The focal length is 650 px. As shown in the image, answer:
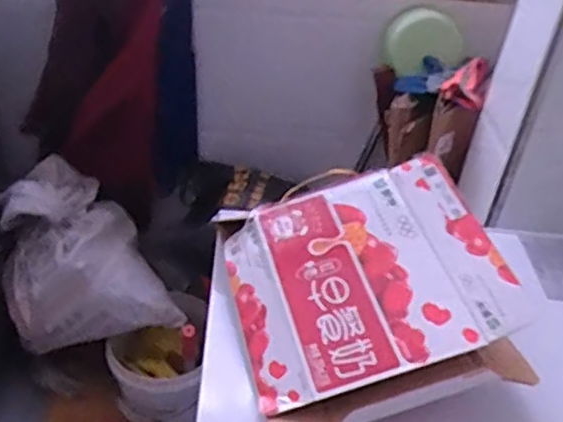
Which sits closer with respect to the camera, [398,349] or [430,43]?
[398,349]

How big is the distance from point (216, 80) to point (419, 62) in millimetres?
486

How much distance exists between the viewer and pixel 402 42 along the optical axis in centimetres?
134.8

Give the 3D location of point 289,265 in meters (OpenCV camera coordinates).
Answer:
(0.009, 0.064, 0.764)

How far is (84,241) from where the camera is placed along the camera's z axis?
1447mm

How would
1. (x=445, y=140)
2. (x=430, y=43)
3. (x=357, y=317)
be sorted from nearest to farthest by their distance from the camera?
(x=357, y=317) < (x=445, y=140) < (x=430, y=43)

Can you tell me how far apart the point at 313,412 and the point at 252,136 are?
3.566ft

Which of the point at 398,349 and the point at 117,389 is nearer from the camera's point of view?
the point at 398,349

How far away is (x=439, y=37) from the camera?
136.5 centimetres

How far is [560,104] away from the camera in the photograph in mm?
933

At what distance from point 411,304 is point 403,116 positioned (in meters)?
0.615

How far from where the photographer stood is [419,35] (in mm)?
1349

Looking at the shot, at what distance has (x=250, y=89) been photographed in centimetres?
159.2

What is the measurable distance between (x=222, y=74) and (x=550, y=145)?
2.725 ft

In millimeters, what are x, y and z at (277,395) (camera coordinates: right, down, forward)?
(-4, 190, 666)

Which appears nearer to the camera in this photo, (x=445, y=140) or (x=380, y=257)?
(x=380, y=257)

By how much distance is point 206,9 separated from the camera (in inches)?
56.97

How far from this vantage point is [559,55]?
89.0 centimetres

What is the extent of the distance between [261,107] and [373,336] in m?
1.028

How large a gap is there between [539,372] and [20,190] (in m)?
1.211

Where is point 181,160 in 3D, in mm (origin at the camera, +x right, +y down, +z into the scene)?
(-259, -131, 1668)

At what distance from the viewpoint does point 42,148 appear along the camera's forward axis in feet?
5.495

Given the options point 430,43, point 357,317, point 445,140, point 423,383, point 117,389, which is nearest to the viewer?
point 423,383
